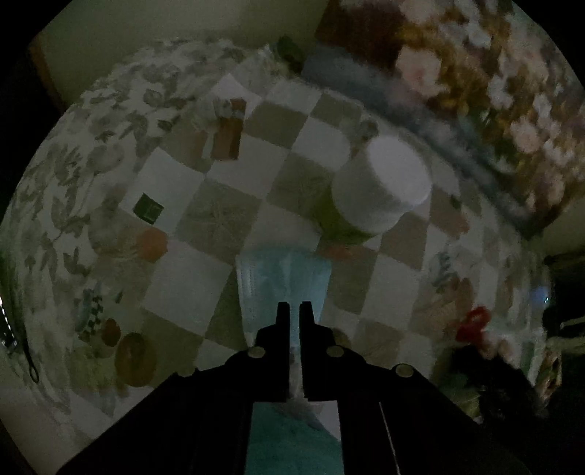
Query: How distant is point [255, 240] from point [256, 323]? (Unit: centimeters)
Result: 7.2 cm.
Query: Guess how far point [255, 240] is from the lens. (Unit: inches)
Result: 7.7 in.
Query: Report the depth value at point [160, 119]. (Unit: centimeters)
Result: 20.8 cm.
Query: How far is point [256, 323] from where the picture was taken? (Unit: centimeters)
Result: 17.5 cm.
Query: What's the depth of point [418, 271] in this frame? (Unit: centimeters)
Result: 22.3 cm.
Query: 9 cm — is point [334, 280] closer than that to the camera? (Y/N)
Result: N.
